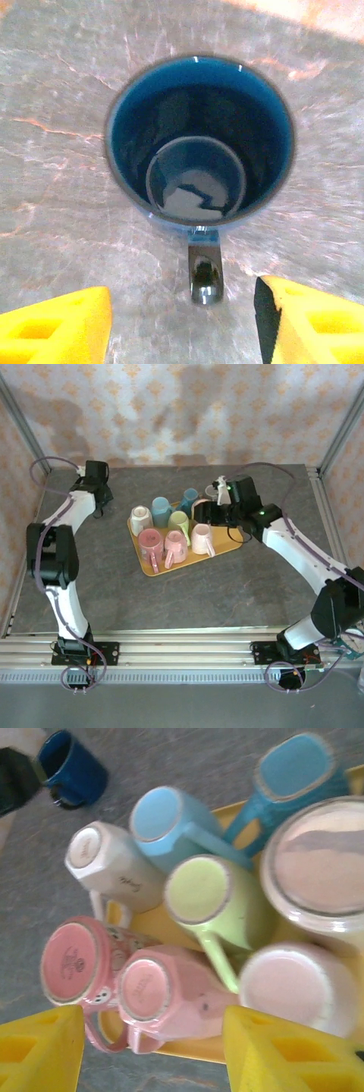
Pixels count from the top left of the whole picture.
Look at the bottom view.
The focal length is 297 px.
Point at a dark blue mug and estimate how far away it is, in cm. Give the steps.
Location: (70, 766)
Edge pixels: (42, 747), (95, 801)
Size in pixels = sqrt((95 - 42)^2 + (801 - 747)^2) = 76 px
Physical size: about 11.6 cm
Distance from the camera = focal length * physical size / size in pixels = 297 * 11.6 / 76 = 45.3 cm
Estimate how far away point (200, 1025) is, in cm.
22.6
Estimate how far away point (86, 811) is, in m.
0.506
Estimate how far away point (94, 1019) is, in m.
0.378
